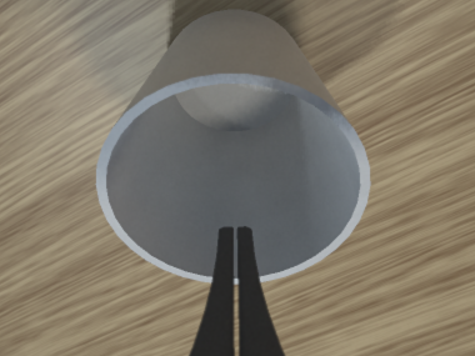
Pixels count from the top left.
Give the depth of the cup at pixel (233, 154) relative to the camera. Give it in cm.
22.8

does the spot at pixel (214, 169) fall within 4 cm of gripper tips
No.

